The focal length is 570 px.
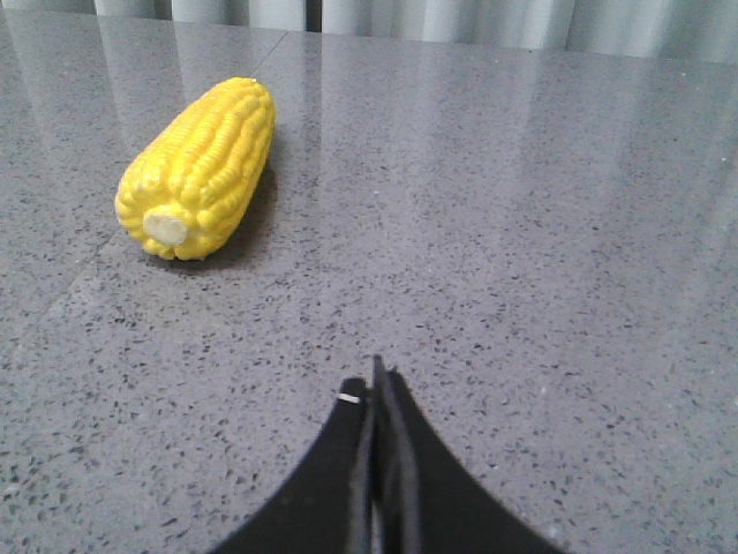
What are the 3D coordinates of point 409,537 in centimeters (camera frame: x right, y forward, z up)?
(0.5, 6.3, -3.0)

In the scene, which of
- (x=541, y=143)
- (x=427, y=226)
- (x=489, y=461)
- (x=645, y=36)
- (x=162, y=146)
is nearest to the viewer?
(x=489, y=461)

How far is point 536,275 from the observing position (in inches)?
10.20

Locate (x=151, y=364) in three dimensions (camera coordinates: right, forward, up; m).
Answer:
(-0.074, 0.198, -0.035)

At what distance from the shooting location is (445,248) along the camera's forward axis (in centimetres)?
27.4

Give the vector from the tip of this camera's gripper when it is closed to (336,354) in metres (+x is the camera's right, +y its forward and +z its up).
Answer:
(-0.014, 0.091, -0.001)

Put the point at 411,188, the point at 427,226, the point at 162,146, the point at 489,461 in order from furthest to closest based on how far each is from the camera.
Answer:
the point at 411,188 → the point at 427,226 → the point at 162,146 → the point at 489,461

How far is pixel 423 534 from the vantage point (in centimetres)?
6.4

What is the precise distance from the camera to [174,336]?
8.31 inches

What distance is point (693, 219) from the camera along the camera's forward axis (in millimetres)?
313

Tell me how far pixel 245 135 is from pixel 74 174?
11.2 cm

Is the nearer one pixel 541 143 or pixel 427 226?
pixel 427 226

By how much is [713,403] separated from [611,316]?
50 millimetres

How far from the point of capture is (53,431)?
173mm

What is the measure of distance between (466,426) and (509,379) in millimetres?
29

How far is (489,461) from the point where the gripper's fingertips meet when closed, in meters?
0.072

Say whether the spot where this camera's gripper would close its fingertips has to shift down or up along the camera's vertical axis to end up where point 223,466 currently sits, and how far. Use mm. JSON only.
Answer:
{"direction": "down", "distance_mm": 27}

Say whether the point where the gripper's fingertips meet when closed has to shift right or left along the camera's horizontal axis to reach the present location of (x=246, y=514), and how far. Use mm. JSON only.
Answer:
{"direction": "left", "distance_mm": 35}

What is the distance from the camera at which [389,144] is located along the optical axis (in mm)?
383

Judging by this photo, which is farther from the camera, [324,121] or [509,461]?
[324,121]

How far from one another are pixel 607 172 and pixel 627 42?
0.388 metres

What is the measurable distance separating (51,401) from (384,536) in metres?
0.135

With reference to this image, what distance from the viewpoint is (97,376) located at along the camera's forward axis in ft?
0.629

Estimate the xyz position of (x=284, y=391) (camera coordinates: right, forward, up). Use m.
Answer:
(-0.027, 0.191, -0.043)

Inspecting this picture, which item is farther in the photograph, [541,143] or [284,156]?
[541,143]

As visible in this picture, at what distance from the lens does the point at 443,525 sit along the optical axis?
0.065m

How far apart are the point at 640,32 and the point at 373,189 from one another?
50.1 centimetres
